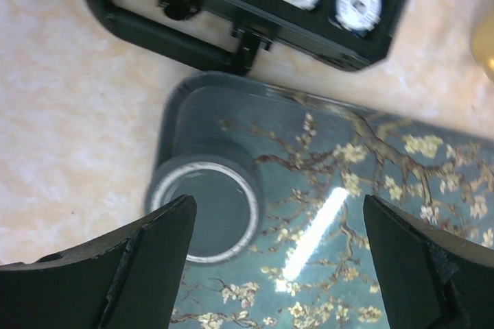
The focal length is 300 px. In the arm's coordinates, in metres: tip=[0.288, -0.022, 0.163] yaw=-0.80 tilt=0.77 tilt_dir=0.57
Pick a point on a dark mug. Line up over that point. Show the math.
Dark mug: at (205, 213)
Where the gripper would land: (251, 167)
Error right in the picture ≈ -0.039 m
Error up in the picture ≈ -0.020 m
Picture right, in the arm's axes = (cos(yaw), sin(yaw)) = (cos(-0.80), sin(-0.80)) = (0.697, -0.717)
Picture up, in the arm's axes = (-sin(yaw), cos(yaw)) = (0.717, 0.697)
Move = error right * picture right + error up * picture up = -0.039 * (0.697, -0.717) + (-0.020) * (0.717, 0.697) = (-0.042, 0.014) m
Target = tip + move = (0.288, -0.022) + (-0.042, 0.014) = (0.246, -0.008) m
Distance to move = sqrt((-0.042)^2 + 0.014^2) = 0.044 m
Lined up already (within 0.02 m)? 0.044 >= 0.02, so no
